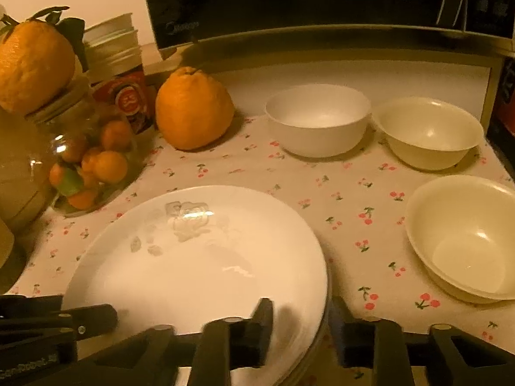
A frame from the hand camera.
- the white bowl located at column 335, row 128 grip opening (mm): 95
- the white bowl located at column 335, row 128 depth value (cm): 29
